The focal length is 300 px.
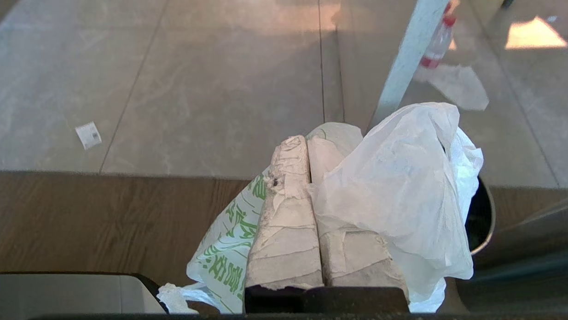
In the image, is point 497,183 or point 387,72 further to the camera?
point 497,183

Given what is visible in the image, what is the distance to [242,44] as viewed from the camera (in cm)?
105.7

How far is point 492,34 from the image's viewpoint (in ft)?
3.719

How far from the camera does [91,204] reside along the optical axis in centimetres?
74.8

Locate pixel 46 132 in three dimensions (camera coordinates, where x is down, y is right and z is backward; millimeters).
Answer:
(-80, -695, -858)

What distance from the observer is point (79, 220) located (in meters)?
0.725

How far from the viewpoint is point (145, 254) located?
0.687 meters

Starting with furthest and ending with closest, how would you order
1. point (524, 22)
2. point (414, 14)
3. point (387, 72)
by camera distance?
point (524, 22)
point (387, 72)
point (414, 14)

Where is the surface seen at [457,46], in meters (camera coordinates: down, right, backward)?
(-0.418, 0.640, -1.097)

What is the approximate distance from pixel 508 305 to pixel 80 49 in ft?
4.653

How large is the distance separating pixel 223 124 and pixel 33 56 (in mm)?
758

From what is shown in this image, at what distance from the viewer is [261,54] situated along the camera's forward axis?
40.59 inches

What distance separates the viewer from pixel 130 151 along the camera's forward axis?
0.825 m

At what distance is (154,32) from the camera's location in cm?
109.0

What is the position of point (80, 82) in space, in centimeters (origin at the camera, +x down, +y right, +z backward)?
(-25.4, -66.6, -96.1)

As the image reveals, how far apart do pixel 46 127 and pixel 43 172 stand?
157mm

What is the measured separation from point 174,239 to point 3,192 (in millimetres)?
483

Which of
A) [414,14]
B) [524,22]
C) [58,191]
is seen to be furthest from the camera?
[524,22]

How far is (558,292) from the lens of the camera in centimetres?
46.6

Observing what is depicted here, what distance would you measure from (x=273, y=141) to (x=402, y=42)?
0.472m

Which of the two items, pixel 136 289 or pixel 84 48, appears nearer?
pixel 136 289

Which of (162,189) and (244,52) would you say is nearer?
(162,189)

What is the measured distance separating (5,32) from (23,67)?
0.780 ft
